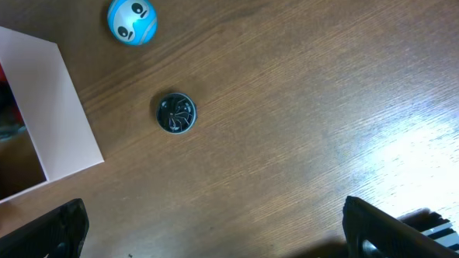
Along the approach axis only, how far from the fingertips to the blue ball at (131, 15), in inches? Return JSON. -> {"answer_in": 9.4}
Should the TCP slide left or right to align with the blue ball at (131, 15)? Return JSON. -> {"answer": "left"}
